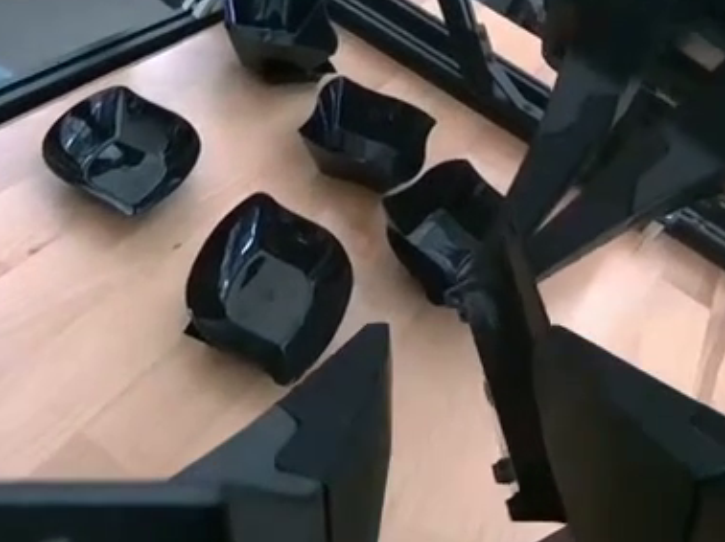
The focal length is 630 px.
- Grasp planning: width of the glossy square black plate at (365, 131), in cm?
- Approx. 10.4 cm
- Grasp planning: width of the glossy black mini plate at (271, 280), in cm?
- Approx. 9.7 cm
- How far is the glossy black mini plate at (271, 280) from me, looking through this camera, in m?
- Approx. 0.399 m
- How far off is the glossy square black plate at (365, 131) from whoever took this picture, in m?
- Approx. 0.549 m
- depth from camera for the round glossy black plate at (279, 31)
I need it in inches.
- Approx. 23.1 in
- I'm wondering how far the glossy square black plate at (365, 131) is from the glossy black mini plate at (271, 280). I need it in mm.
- Approx. 202 mm
